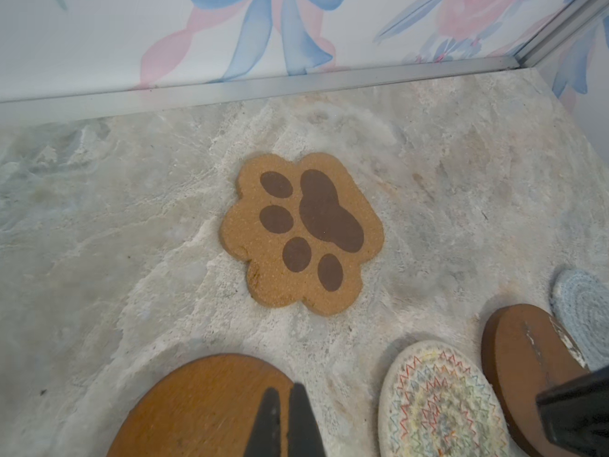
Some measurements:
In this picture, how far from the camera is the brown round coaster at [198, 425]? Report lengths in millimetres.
Around 152 millimetres.
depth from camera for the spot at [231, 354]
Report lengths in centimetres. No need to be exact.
Around 17 centimetres.
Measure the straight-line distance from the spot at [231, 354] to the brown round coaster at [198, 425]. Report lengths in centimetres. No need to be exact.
Around 3 centimetres.
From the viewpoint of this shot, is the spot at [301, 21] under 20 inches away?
Yes.
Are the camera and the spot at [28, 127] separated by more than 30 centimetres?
No.
